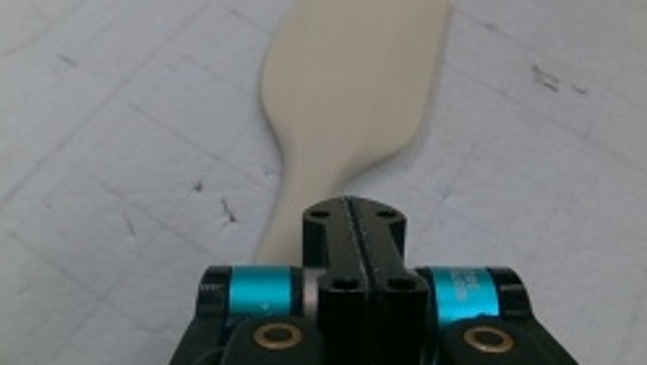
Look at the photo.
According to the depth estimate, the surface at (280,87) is one hundred forty-two millimetres from the camera.
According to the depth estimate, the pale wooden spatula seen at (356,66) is one hundred forty-nine millimetres from the camera.
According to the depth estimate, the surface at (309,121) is one hundred thirty-eight millimetres from the camera.
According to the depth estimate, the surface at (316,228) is ninety-three millimetres from the camera.
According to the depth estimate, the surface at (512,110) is one hundred forty-nine millimetres from the camera.
